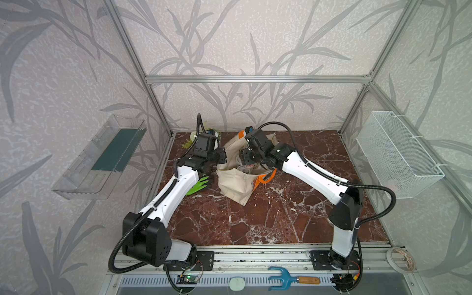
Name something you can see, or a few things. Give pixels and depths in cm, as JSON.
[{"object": "white wire mesh basket", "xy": [408, 174], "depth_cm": 62.2}, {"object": "green circuit board", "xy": [184, 279], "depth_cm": 72.3}, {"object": "right base wiring bundle", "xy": [344, 283], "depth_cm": 73.3}, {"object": "tape roll", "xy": [389, 258], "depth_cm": 74.8}, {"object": "green black garden glove", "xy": [199, 185], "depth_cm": 96.1}, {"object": "white oval button", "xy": [236, 283], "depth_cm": 68.0}]
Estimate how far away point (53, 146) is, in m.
0.535
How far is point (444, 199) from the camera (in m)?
0.628
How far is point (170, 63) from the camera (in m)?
0.917
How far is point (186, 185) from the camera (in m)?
0.526
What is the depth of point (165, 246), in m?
0.443
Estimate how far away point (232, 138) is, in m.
0.870
